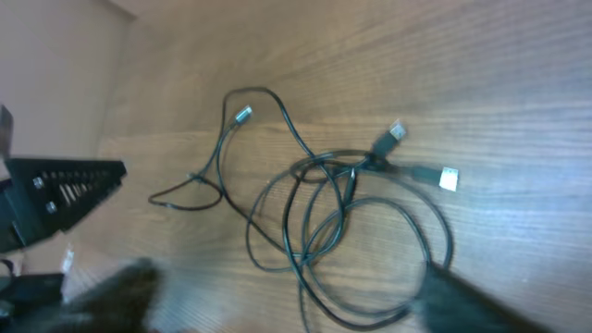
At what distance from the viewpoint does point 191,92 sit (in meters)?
0.593

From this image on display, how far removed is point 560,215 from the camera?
218mm

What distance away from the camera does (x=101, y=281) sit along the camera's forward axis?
667 mm

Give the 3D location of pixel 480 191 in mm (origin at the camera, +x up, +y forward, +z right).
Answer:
(-22, 253, 159)

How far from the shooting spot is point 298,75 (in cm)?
41.8

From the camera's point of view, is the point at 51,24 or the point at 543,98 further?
the point at 51,24

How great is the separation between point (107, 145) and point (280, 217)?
676mm

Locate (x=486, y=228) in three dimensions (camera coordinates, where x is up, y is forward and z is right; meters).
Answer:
(-0.052, 0.245, 0.158)

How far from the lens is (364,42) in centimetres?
36.0

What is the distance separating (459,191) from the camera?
0.862 feet

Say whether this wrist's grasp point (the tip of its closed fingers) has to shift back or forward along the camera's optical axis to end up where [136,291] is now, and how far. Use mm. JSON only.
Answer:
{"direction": "back", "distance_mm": 18}

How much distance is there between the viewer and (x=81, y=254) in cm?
77.6

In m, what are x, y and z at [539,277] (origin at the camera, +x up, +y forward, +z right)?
(-0.082, 0.218, 0.181)

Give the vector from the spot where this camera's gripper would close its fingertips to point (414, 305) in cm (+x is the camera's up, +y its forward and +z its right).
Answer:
(-9.1, 17.1, 10.8)

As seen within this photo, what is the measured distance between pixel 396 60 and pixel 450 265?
0.215m

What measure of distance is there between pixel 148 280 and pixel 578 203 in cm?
27.8

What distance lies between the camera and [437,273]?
8.5cm

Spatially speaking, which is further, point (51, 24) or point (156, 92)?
point (51, 24)

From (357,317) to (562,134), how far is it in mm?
235

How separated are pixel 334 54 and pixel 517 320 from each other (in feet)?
1.210

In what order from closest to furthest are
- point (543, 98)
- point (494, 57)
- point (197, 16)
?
point (543, 98) → point (494, 57) → point (197, 16)

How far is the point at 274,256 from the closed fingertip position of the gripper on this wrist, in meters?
0.294

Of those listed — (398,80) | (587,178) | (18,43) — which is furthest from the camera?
(18,43)

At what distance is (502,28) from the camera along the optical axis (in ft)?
0.882

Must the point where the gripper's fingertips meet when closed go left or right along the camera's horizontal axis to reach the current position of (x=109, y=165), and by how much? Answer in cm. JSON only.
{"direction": "left", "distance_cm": 16.4}

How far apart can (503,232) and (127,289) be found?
26.6 centimetres

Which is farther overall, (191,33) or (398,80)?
(191,33)
